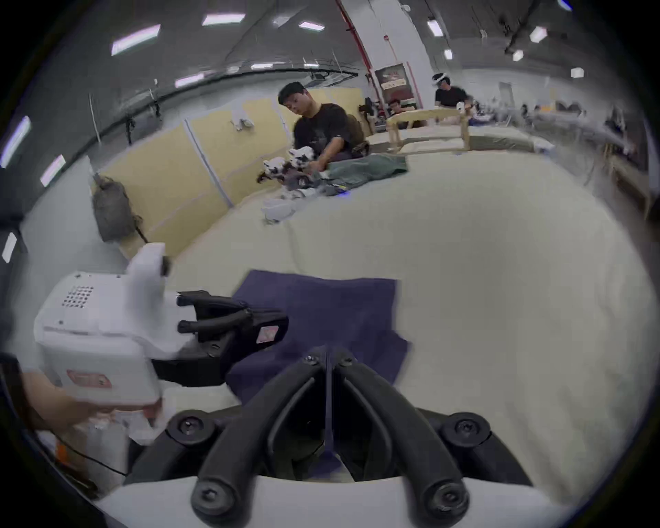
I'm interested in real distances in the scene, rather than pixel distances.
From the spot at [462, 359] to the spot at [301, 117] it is 166.4 cm.
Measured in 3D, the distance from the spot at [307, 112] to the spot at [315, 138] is 20.3 cm.
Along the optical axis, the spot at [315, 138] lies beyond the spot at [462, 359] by 106.7 cm.
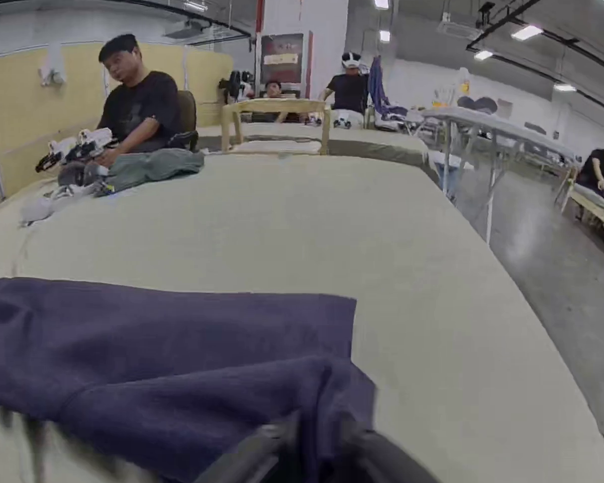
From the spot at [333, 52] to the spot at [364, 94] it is 122.8 cm.
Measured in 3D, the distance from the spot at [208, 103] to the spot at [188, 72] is 48.0 cm.
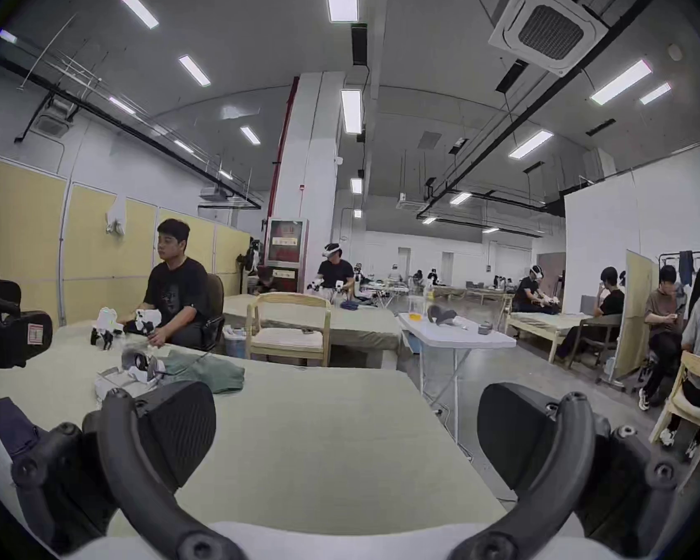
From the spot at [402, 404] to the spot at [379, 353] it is 118.6 cm.
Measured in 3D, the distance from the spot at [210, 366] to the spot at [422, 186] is 1039.4 cm.
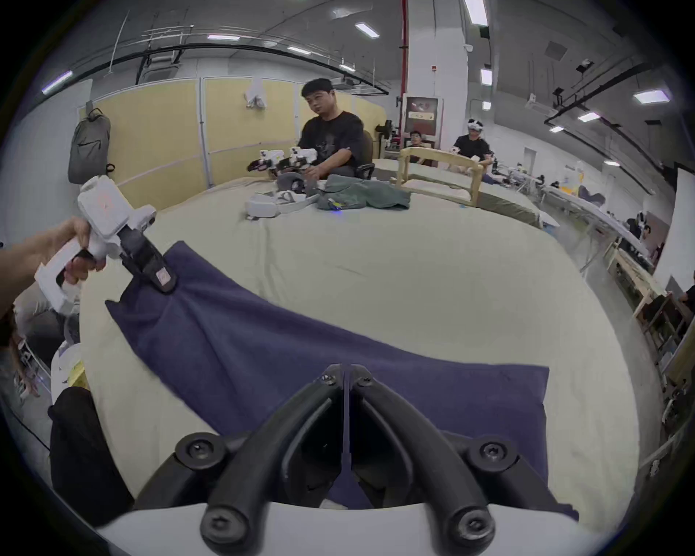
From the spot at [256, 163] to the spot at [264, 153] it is 6.7 cm.
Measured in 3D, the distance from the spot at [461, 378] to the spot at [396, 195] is 61.7 cm.
